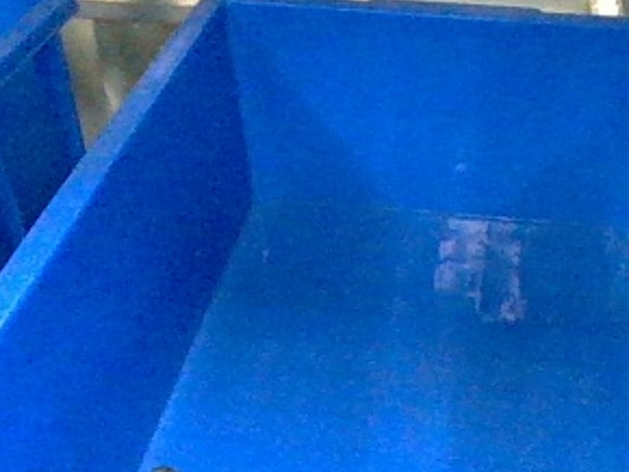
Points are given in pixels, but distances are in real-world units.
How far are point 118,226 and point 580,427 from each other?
300 mm

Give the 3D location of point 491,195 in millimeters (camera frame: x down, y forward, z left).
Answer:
(-33, 706, -146)

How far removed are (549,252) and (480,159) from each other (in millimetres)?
93

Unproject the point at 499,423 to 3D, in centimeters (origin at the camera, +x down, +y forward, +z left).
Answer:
(11.8, 52.9, -11.7)

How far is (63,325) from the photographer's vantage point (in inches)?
16.26

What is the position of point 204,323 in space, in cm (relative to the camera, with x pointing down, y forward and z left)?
(6.3, 61.9, 7.6)

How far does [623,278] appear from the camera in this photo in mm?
643

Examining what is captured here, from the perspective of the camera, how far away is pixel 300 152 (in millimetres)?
722

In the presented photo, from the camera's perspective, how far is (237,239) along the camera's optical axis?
2.288 feet

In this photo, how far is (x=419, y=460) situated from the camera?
0.507 metres

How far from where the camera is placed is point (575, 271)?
0.652 metres

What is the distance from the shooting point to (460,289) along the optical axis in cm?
64.3

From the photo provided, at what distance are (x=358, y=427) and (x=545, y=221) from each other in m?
0.273

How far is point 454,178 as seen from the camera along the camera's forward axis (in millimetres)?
706

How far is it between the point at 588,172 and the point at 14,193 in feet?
1.389

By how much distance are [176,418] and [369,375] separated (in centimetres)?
12.7

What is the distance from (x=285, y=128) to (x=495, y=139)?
169 mm

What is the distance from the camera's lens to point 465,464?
0.502 metres
